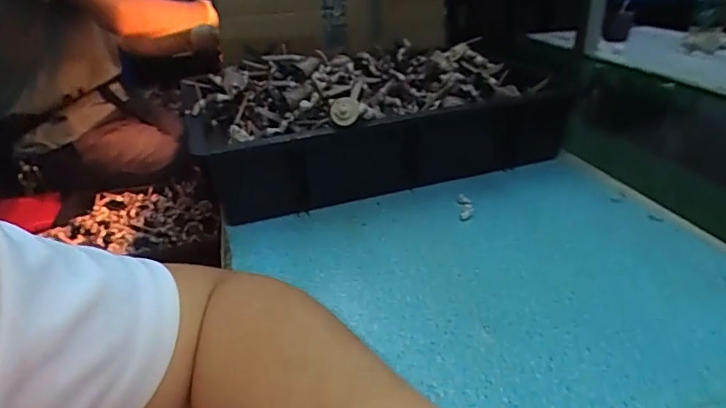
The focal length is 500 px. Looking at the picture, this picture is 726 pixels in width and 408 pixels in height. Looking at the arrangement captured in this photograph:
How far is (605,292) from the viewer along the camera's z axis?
1.258 ft

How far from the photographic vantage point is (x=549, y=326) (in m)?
0.358

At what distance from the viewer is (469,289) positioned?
397mm

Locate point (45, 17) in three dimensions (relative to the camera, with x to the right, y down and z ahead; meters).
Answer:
(-0.617, -0.362, 0.963)

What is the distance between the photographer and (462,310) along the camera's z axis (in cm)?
37.8

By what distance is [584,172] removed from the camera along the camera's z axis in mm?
585

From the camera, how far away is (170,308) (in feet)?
0.812

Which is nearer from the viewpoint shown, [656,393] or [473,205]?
[656,393]

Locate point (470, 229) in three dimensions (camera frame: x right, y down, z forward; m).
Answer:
(0.102, 0.025, 0.471)

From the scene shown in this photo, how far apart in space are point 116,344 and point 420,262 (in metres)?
0.273

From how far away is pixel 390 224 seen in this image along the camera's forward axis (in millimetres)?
509

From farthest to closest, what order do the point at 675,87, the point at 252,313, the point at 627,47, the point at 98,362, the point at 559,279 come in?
1. the point at 627,47
2. the point at 675,87
3. the point at 559,279
4. the point at 252,313
5. the point at 98,362

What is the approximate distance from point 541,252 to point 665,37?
3.096ft

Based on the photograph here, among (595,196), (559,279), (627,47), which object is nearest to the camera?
(559,279)

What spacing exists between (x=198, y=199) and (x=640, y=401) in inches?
32.77

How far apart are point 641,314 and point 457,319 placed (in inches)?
5.18

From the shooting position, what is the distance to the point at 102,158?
1149mm

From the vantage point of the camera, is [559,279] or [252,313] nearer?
[252,313]

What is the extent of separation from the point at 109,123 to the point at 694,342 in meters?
1.129

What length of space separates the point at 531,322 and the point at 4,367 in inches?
12.36

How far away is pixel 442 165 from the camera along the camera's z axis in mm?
561

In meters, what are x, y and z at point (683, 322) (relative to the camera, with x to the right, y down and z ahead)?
(0.229, 0.084, 0.353)
